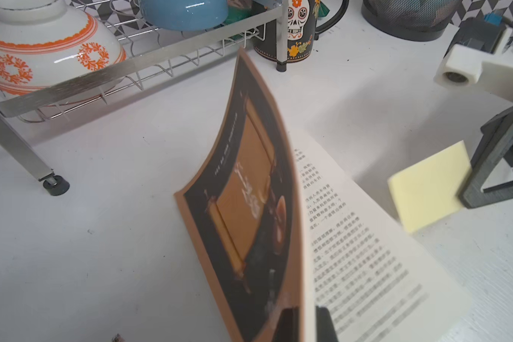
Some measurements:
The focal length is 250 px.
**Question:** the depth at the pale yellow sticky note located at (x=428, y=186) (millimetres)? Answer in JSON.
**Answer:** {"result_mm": 215}

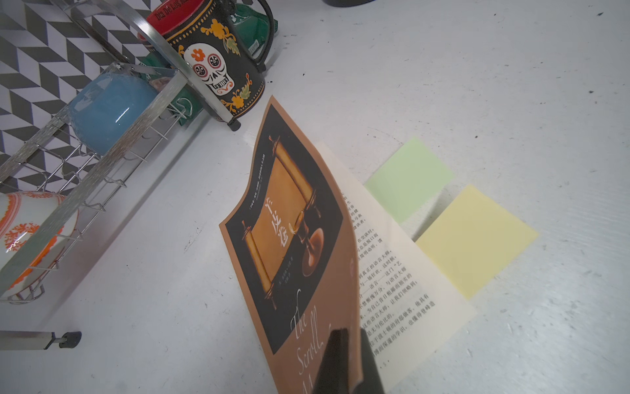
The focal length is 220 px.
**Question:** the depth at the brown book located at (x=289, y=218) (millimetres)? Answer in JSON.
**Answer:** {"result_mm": 192}

